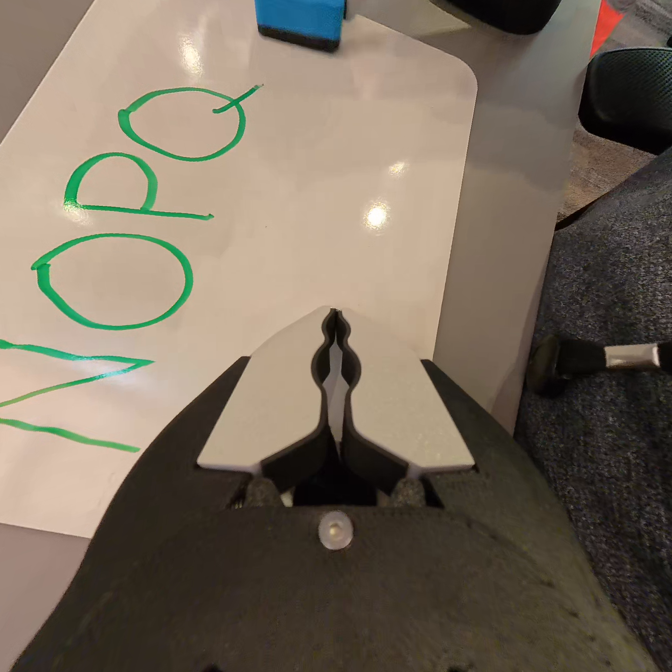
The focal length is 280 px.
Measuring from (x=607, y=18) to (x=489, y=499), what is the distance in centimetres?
152.6

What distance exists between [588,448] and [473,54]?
0.264 metres

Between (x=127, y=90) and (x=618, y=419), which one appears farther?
(x=127, y=90)

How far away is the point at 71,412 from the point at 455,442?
14.8 centimetres

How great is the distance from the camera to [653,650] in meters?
0.095

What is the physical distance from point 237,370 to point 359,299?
8.2cm

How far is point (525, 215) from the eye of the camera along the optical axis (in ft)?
0.603

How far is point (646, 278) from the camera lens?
0.116 m

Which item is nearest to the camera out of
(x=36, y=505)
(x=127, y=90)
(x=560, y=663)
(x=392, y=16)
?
(x=560, y=663)

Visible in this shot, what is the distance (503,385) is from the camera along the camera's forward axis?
6.21 inches

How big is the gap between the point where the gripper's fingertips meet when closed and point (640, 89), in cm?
29.7

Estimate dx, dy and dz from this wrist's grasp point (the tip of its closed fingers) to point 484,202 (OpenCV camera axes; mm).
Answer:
(94, -75, 36)

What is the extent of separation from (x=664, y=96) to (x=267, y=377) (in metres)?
0.355

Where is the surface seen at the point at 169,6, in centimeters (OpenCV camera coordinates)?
(-9.7, -19.3, 16.5)

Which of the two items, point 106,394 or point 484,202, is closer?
point 106,394

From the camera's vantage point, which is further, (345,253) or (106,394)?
(345,253)

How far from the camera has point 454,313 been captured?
0.160 m

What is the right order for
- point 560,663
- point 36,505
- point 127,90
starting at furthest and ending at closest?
1. point 127,90
2. point 36,505
3. point 560,663

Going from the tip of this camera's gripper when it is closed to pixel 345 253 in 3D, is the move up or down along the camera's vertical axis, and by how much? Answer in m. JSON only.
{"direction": "up", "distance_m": 0.035}

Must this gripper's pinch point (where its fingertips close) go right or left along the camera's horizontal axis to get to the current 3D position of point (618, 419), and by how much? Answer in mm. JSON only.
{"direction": "right", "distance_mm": 110}

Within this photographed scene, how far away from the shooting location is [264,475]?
6.3 cm

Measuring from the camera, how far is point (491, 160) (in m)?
0.187

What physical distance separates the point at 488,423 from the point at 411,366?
0.089 feet

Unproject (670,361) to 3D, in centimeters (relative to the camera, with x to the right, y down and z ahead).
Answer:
(11.8, 0.9, 9.9)

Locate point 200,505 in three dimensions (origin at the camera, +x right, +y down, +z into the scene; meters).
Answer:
(-0.027, 0.034, 0.056)

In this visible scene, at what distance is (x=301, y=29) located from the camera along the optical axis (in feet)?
0.546

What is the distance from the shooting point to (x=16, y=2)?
148 mm
